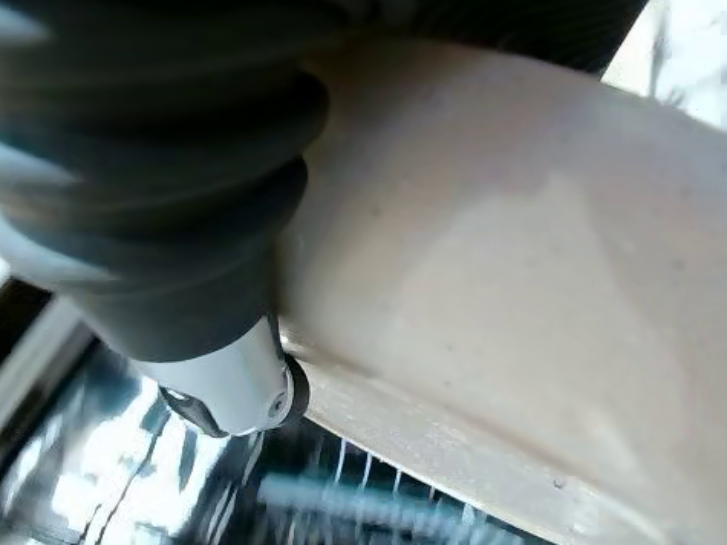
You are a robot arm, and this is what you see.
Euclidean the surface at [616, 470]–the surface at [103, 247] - 8 centimeters
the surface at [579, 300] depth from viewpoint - 7 centimeters
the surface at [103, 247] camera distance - 5 centimeters
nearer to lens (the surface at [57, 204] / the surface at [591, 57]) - the surface at [57, 204]
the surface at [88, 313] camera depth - 6 centimeters
